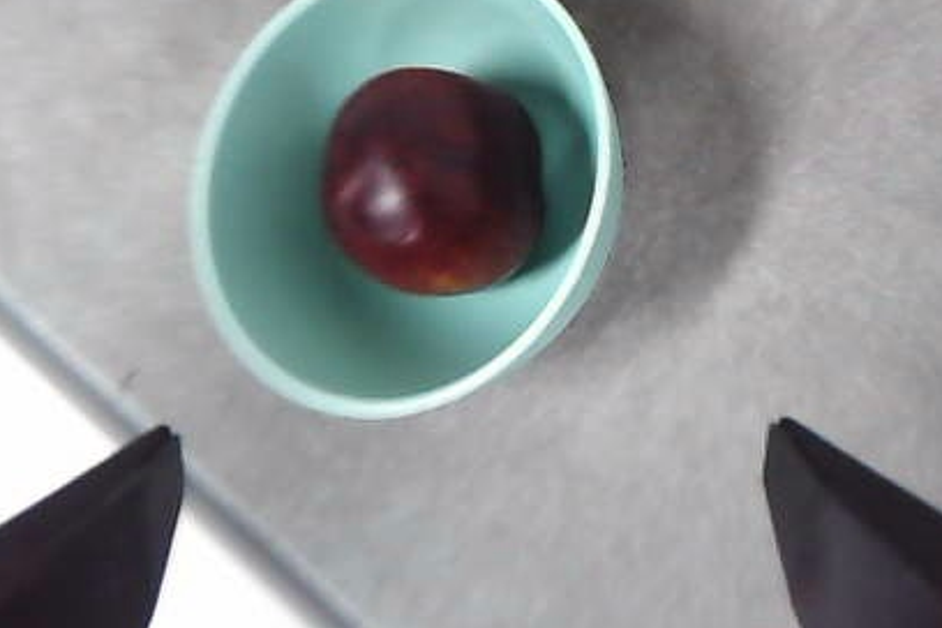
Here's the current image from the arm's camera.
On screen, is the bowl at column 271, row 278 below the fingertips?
no
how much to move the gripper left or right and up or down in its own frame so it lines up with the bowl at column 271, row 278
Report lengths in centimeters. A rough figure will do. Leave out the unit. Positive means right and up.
[-6, -5]
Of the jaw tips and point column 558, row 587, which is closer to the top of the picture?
the jaw tips
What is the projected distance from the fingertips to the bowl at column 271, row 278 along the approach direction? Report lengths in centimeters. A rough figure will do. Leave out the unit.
16
